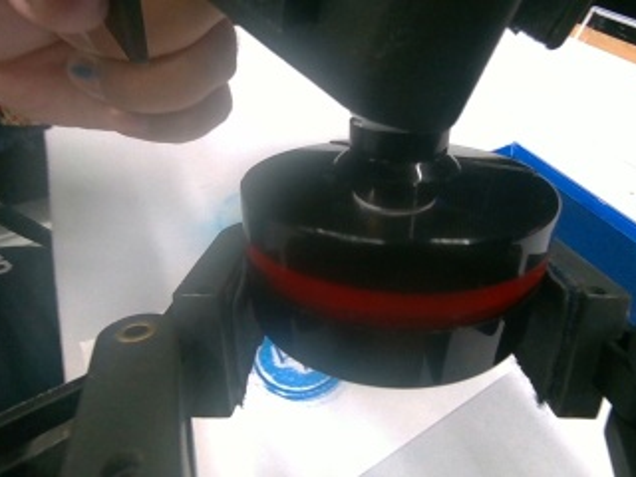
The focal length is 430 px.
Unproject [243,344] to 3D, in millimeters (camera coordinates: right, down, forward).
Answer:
(-13, 19, 80)

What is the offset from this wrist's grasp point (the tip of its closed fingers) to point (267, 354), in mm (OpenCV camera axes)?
(-37, 43, 72)

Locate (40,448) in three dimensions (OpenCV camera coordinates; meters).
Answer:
(-0.039, 0.030, 0.063)

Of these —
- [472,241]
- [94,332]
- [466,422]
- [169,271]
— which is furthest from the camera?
[169,271]

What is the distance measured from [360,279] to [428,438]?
0.117 m

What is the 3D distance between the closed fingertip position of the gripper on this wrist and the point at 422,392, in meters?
0.083

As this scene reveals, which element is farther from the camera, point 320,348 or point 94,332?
point 94,332

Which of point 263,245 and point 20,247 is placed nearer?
point 263,245

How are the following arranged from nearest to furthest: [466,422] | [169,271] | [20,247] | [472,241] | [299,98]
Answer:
[472,241] → [466,422] → [169,271] → [20,247] → [299,98]

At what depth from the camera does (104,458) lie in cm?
4.8

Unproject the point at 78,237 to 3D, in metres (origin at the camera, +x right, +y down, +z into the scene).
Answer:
(-0.128, -0.001, 0.240)

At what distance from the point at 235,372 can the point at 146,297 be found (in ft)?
0.486

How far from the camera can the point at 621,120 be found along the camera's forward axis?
1.033 feet

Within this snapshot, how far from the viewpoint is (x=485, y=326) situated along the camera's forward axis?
0.233 feet

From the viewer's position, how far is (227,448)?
0.517 feet

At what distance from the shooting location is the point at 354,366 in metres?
0.074

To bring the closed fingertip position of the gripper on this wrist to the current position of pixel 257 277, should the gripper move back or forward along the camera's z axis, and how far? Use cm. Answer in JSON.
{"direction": "back", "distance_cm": 3.2}

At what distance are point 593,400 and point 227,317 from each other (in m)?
0.066

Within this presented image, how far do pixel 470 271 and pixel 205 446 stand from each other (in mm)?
133

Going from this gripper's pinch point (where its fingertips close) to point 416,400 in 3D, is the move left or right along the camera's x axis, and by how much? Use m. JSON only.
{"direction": "right", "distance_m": 0.023}

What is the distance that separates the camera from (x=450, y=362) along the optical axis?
0.237ft

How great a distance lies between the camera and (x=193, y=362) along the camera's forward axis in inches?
2.83

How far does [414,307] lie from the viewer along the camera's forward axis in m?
0.067

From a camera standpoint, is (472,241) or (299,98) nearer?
(472,241)

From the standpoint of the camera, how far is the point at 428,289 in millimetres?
65

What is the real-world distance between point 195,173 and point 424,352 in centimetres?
23.5

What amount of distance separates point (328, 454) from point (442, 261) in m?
0.117
